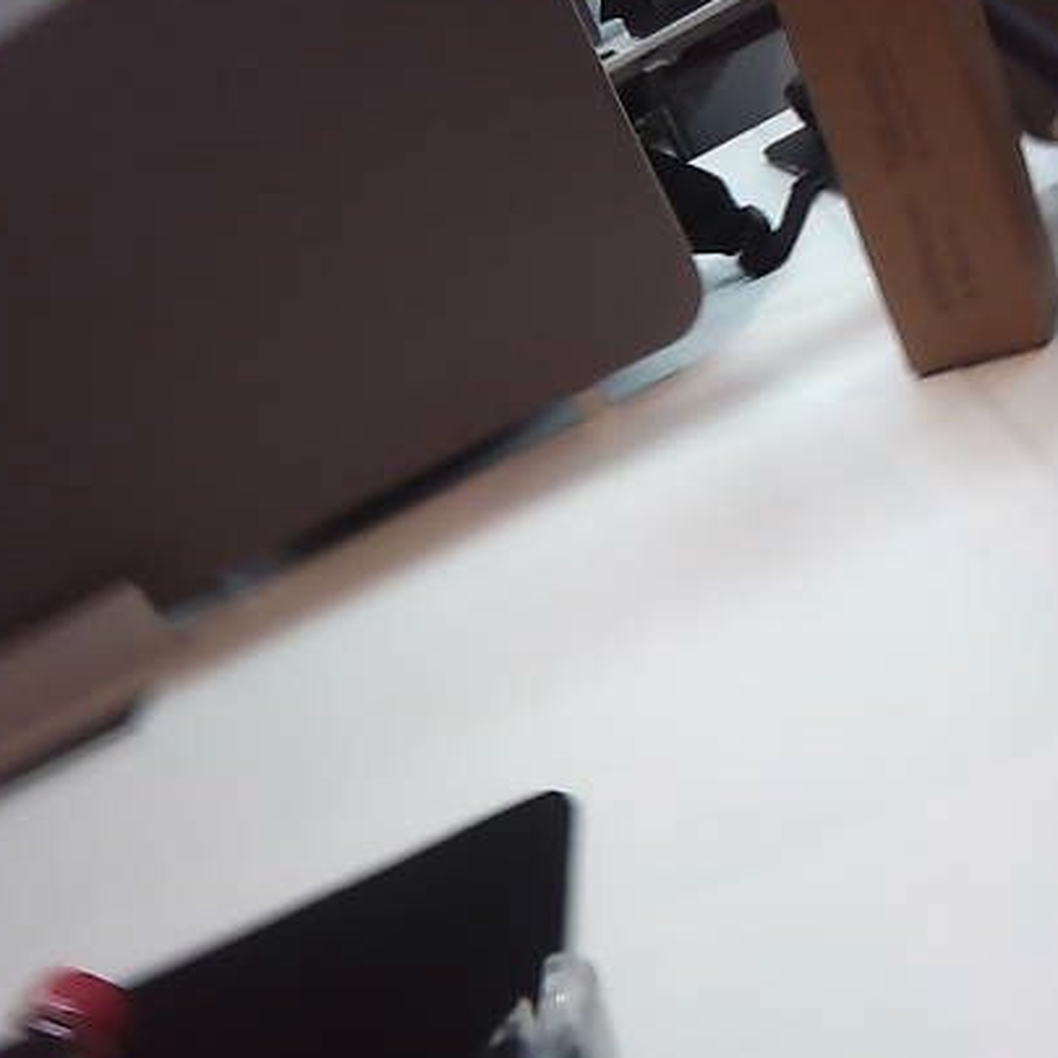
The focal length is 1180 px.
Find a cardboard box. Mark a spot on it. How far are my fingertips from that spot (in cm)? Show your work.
Where the fingertips would meet: at (538, 1049), depth ≈ 9.6 cm
Cardboard box: at (892, 48), depth ≈ 49.3 cm
Ahead = object depth - fingertip depth = 49.3 - 9.6 = 39.7 cm
Right of the fingertips ≈ 10.9 cm
Down from the fingertips ≈ -26.0 cm
Distance = sqrt(ahead^2 + right^2 + down^2) = sqrt(39.7^2 + 10.9^2 + (-26.0)^2) = 48.7 cm
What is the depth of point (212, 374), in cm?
74.4
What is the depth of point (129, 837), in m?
0.585
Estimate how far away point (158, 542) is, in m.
0.799
